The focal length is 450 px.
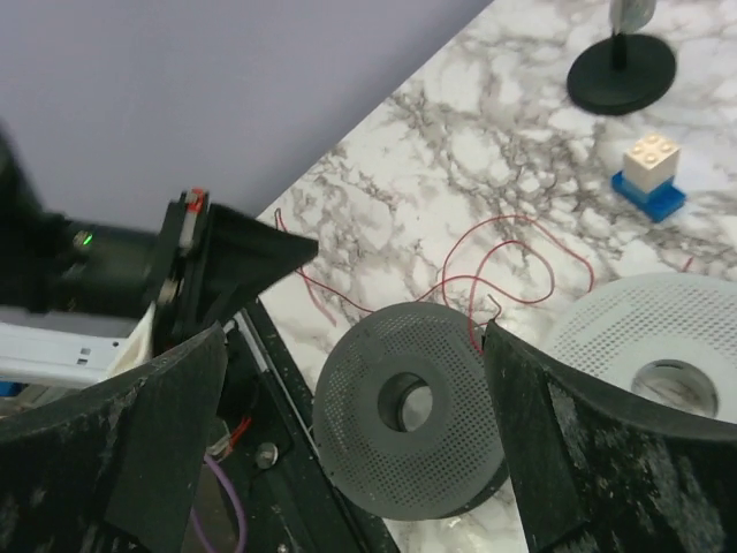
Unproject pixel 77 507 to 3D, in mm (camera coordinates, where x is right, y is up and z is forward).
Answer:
(-49, -38, 74)

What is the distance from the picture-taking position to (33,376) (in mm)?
411

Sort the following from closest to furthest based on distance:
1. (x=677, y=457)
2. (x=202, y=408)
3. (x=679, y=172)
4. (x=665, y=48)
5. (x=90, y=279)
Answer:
(x=677, y=457), (x=202, y=408), (x=90, y=279), (x=679, y=172), (x=665, y=48)

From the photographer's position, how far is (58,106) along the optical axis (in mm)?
527

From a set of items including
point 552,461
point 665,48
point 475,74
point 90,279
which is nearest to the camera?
point 552,461

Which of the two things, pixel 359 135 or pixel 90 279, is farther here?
pixel 359 135

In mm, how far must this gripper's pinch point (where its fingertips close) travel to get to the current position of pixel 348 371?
319

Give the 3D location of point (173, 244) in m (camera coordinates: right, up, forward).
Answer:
(-0.112, 0.019, 0.255)

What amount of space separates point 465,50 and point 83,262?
0.619 m

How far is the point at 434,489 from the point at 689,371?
0.223 meters

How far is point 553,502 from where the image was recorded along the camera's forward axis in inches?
3.70

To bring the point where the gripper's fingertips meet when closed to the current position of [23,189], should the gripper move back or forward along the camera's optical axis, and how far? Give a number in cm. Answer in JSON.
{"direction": "forward", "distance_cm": 5.0}

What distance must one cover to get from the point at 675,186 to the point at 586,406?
1.487 ft

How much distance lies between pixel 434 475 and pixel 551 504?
31.1 centimetres

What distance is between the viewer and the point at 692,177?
1.487 ft

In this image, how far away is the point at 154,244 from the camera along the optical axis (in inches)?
10.29

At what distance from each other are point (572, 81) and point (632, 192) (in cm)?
18.4

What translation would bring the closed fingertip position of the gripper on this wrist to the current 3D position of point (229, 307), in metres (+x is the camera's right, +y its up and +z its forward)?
(-0.083, 0.002, 0.134)

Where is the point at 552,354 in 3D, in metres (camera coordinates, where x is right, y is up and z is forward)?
(0.152, -0.063, 0.380)

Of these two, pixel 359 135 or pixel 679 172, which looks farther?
pixel 359 135

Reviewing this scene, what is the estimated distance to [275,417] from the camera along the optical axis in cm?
55.0

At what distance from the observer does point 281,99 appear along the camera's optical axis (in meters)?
0.660

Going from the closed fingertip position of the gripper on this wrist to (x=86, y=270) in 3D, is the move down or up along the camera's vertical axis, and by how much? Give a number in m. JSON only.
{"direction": "up", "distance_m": 0.024}

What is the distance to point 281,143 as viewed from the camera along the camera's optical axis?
27.79 inches

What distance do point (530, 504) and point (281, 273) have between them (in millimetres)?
235

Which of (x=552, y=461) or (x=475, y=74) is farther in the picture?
(x=475, y=74)

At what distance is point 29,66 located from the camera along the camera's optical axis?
49.0 cm
